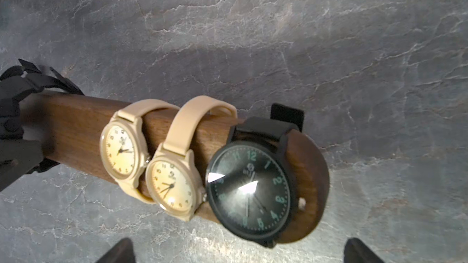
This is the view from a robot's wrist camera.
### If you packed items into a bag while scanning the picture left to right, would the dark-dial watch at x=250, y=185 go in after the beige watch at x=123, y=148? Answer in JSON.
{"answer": "yes"}

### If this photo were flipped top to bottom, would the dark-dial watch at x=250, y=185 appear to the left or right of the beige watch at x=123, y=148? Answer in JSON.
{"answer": "right"}

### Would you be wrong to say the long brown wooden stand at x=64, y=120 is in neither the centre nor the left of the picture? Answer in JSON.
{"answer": "yes"}

